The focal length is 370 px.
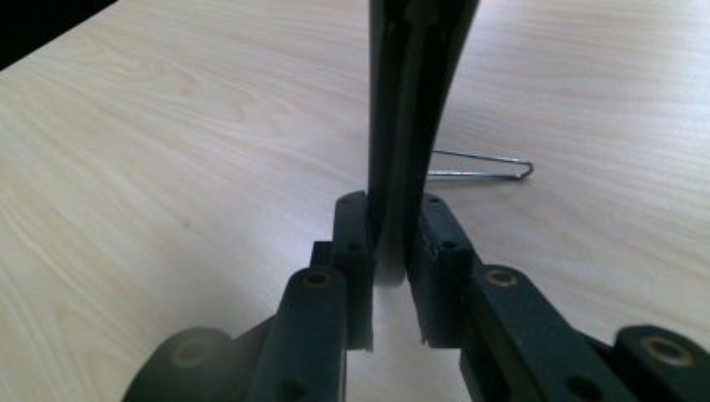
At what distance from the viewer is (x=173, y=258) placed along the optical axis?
0.696 feet

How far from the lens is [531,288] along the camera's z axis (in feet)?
0.224

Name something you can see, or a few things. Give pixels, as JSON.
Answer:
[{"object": "bent metal wire", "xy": [488, 176]}]

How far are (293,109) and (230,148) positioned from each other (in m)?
0.055

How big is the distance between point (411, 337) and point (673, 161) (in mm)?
163

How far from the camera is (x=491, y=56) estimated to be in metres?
0.265

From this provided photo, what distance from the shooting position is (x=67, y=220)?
0.250 metres

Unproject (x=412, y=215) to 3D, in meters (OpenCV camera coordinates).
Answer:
(0.013, 0.003, 0.083)

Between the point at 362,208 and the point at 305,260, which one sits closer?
the point at 362,208

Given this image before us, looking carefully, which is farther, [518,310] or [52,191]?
[52,191]

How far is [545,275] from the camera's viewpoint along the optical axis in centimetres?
16.5

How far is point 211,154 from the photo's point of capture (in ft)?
0.854

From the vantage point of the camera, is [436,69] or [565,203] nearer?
[436,69]

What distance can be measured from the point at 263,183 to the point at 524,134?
163 millimetres

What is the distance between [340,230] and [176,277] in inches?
6.21

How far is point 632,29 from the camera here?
253 mm

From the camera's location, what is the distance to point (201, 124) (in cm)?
28.5

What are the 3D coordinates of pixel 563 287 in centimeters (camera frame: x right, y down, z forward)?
(9.3, 3.8, 16.0)
